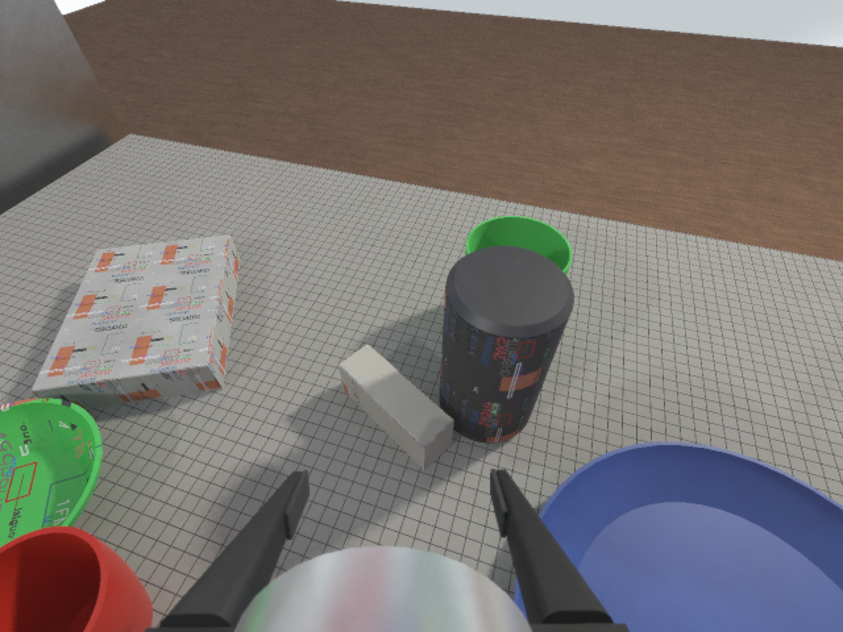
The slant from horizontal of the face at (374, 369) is 0°.
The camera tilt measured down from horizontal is 49°.
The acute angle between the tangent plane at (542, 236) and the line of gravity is 0°.
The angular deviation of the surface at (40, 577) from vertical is 9°.
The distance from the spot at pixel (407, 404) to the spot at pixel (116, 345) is 215 mm.
